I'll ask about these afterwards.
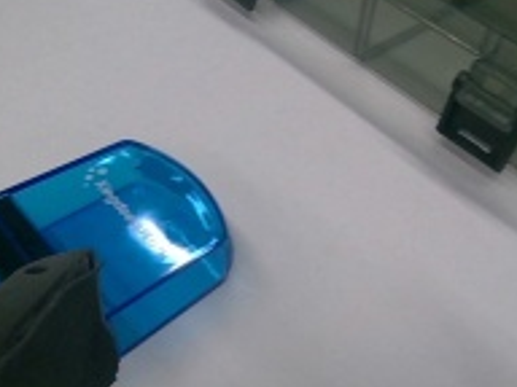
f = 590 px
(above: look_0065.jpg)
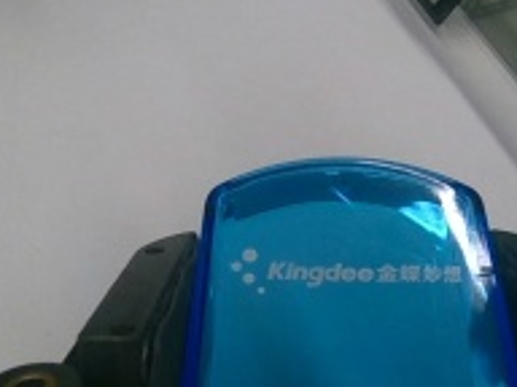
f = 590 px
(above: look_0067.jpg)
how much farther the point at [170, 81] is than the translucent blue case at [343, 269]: 4 in
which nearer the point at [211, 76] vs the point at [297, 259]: The point at [297, 259]
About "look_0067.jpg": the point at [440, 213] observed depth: 4 in
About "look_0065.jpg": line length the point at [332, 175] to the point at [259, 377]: 3 in
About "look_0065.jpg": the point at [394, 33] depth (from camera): 8 in
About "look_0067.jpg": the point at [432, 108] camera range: 7 in
